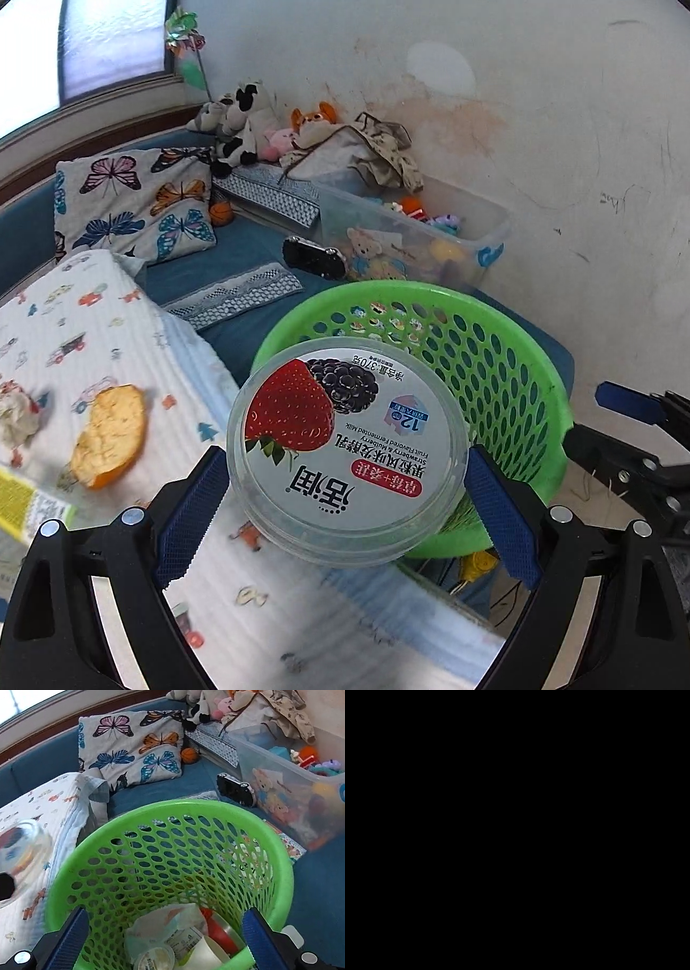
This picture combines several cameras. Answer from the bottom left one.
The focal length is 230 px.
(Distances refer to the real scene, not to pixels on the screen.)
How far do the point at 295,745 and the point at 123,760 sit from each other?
0.818 metres

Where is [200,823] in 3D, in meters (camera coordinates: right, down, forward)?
(0.040, -0.009, 0.334)

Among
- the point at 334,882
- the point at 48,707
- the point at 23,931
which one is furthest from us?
the point at 48,707

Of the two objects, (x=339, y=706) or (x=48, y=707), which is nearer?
(x=339, y=706)

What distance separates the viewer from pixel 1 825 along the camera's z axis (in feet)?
1.559

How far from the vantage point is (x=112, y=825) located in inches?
13.05

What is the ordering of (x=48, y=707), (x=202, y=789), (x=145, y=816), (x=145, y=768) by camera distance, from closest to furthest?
(x=145, y=816) < (x=202, y=789) < (x=145, y=768) < (x=48, y=707)

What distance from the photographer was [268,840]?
0.757 ft

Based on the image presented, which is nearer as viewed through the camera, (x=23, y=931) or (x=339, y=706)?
(x=23, y=931)

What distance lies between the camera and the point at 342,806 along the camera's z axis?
0.474 meters

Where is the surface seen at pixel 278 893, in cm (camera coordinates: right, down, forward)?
(9.1, 5.2, 17.6)

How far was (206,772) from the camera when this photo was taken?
1.092 m

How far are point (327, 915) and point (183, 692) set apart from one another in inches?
51.07

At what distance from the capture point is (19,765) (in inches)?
45.66

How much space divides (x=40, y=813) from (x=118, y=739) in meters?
0.827

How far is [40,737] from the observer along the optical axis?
1.379 metres

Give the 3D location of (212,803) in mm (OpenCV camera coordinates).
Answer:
(54, -36, 311)

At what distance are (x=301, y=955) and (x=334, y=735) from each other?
78.9cm

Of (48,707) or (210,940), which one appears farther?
(48,707)

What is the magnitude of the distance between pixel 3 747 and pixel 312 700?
226.0cm

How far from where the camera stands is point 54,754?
119.3cm

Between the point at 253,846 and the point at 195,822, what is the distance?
104mm

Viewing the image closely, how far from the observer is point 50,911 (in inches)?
8.54
